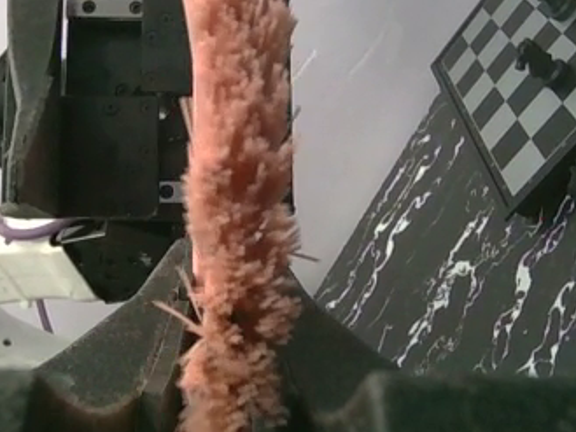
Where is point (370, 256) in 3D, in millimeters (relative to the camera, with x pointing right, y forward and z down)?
(87, 757, 42)

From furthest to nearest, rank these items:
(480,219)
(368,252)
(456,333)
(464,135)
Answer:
(368,252) → (464,135) → (480,219) → (456,333)

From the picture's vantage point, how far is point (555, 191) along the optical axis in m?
0.52

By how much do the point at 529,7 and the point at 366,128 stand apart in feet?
0.83

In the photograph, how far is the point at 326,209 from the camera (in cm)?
86.5

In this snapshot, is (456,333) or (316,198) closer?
(456,333)

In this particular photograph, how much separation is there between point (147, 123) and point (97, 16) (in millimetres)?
53

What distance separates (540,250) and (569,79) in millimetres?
135

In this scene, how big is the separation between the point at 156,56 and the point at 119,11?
0.094 feet

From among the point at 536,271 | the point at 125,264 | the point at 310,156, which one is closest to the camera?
the point at 125,264

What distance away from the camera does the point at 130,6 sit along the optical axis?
0.28 meters

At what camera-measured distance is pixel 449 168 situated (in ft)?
2.26

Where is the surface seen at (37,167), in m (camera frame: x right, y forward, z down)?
(-0.078, 0.206, -0.015)

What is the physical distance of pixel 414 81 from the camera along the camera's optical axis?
2.736 ft

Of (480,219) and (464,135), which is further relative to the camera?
(464,135)

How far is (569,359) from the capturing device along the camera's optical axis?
43.9 cm

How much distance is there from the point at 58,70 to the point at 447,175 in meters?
0.51

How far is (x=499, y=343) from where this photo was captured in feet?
0.31

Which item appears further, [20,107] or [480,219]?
[480,219]

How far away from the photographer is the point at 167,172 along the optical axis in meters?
0.27

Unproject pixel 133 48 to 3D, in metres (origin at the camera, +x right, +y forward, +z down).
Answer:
(-0.066, 0.285, -0.072)

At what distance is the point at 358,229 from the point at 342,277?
60 millimetres

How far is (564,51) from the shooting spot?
21.90 inches
